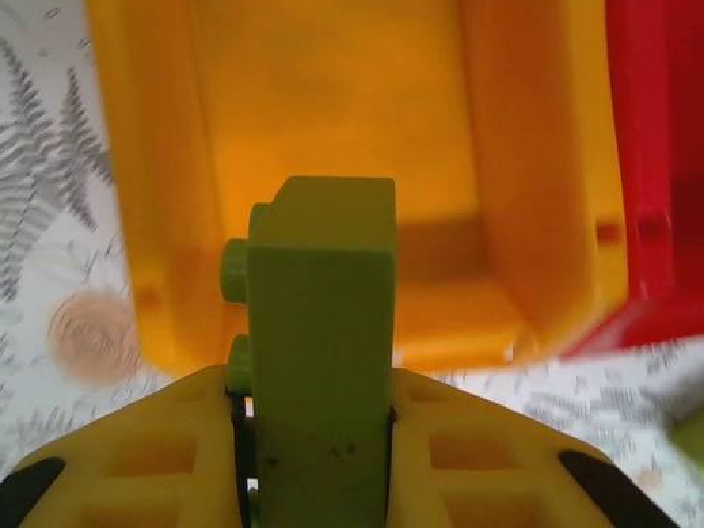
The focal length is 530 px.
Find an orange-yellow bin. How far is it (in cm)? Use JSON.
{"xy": [394, 26], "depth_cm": 19.2}
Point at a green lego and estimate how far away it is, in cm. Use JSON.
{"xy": [312, 270], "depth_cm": 6.6}
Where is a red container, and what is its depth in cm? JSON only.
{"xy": [658, 141], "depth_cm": 12.2}
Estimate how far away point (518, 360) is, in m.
0.170
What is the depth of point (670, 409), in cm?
21.5
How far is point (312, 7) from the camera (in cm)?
19.1
